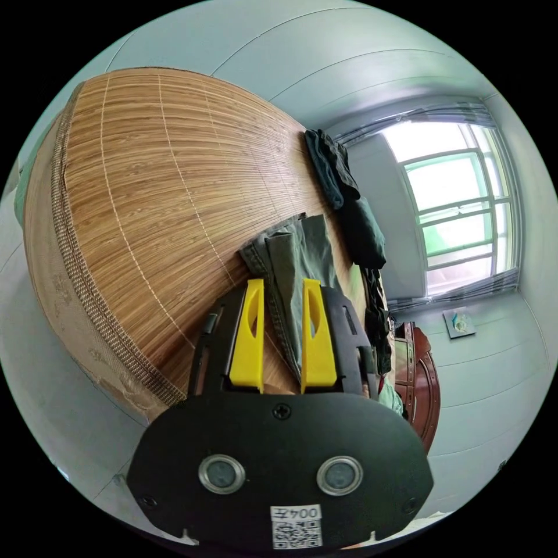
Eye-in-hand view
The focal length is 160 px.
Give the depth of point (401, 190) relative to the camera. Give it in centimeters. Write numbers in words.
one hundred seventy centimetres
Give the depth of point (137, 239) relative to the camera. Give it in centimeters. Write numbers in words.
ten centimetres
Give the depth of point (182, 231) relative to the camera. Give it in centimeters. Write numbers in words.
fourteen centimetres
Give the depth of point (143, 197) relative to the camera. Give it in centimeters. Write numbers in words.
eleven centimetres
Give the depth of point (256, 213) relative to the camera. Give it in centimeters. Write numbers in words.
twenty-three centimetres
